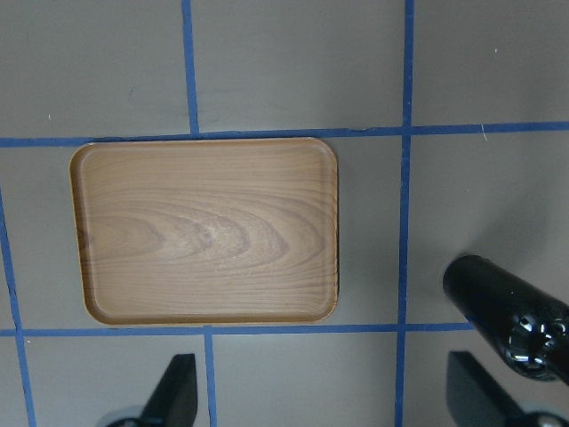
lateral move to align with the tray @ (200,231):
left 11.9 cm
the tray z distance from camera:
49.8 cm
